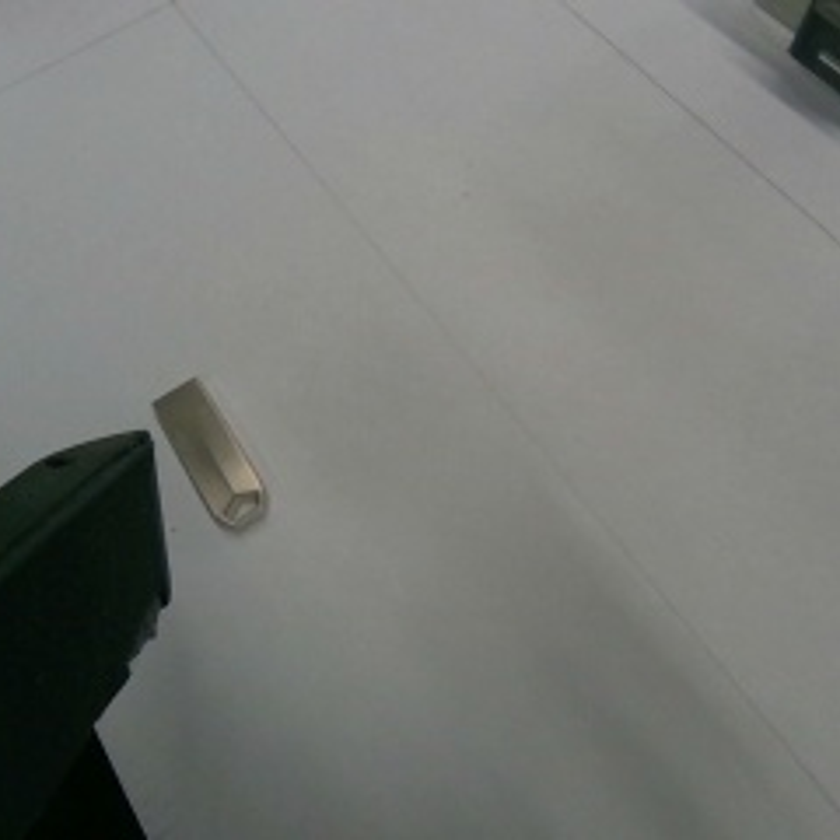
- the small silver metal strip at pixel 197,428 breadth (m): 0.013
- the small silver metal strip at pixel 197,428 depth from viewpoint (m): 0.174
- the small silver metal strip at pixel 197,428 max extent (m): 0.037
